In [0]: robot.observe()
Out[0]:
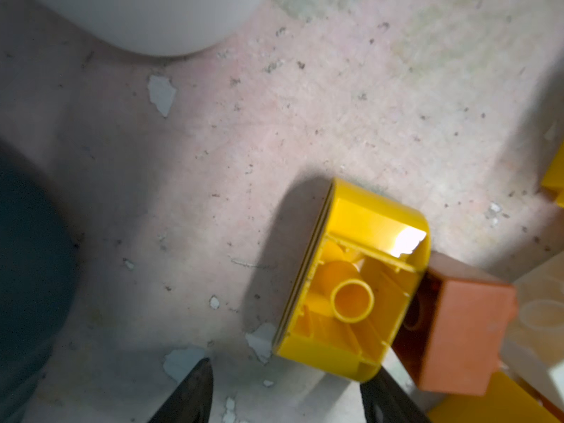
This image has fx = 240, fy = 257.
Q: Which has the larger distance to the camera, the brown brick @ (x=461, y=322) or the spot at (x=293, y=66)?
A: the spot at (x=293, y=66)
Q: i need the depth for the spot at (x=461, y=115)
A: 8.4cm
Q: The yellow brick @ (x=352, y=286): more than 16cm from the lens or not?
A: no
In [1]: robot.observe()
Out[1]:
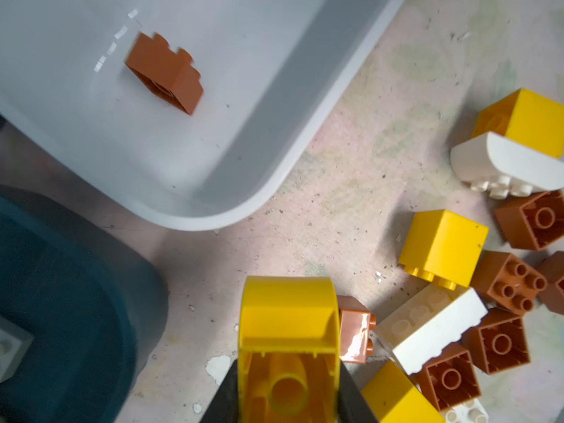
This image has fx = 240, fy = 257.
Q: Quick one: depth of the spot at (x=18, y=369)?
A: 16.0cm
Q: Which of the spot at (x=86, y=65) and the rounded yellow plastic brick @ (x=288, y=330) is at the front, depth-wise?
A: the rounded yellow plastic brick @ (x=288, y=330)
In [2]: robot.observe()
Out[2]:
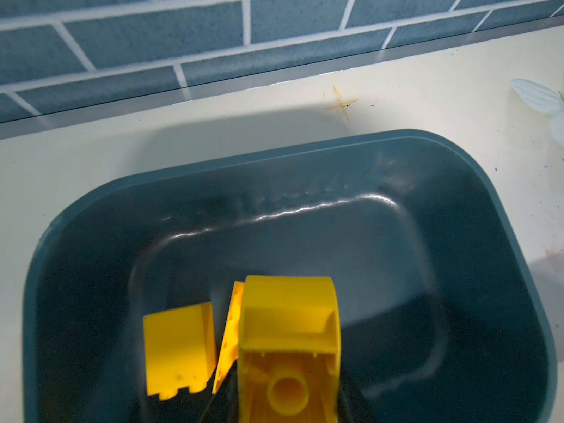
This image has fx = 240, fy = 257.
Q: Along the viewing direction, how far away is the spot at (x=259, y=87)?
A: 23.3cm
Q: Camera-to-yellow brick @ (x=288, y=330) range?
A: 7.0cm
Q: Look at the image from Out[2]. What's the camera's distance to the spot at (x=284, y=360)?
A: 7.0cm
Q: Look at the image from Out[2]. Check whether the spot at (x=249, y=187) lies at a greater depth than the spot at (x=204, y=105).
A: no
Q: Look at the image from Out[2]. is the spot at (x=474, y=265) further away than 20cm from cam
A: no
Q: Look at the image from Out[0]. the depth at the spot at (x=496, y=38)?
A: 8.2cm
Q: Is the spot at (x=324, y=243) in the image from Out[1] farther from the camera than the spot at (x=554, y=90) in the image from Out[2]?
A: no
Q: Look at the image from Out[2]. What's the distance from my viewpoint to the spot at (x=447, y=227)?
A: 16.5cm
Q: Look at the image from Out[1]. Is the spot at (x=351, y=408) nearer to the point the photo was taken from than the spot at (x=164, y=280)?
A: yes
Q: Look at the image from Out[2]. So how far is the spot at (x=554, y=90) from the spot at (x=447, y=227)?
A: 25.7cm
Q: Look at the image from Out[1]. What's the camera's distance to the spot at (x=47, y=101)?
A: 14.5cm
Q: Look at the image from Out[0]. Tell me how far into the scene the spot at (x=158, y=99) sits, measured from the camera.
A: 8.3cm
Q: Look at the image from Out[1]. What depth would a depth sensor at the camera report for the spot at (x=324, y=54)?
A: 17.7cm
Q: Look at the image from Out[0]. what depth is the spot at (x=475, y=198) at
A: 8.8cm
